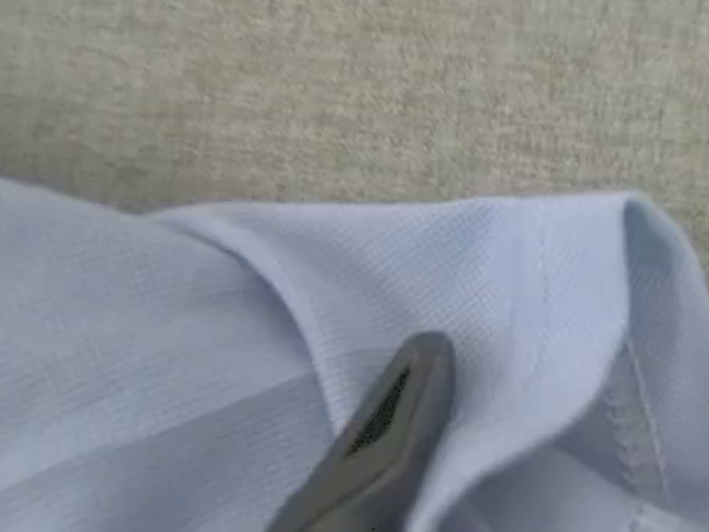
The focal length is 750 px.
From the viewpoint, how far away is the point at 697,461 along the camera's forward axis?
9.0cm

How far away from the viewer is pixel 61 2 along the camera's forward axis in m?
0.133

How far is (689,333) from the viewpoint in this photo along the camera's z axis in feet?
0.299

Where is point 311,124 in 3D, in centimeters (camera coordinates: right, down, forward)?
(-0.6, -2.1, 11.8)

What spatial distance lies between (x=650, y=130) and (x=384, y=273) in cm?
4.2

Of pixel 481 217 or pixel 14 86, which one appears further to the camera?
pixel 14 86

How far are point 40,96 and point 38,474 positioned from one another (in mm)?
64

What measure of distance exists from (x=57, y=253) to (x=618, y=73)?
74 mm

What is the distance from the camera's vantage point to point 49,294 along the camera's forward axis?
0.320ft

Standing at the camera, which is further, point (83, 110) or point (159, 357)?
point (83, 110)

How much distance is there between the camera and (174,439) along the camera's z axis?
0.095 meters

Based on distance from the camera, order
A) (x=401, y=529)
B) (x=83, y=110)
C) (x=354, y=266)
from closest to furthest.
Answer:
1. (x=401, y=529)
2. (x=354, y=266)
3. (x=83, y=110)

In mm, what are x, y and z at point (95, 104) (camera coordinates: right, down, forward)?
(-37, -24, 130)

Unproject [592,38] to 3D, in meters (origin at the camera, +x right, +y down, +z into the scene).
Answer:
(0.034, -0.034, 0.106)

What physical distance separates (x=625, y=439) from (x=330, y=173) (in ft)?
0.187

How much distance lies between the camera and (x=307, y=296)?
100mm

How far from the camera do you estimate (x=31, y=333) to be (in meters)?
0.096

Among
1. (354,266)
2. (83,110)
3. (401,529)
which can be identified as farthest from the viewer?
(83,110)

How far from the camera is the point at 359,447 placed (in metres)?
0.087

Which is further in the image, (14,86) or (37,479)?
(14,86)

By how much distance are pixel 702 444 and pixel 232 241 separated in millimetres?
65

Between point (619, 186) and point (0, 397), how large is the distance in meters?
0.077

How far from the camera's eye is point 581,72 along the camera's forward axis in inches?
4.17
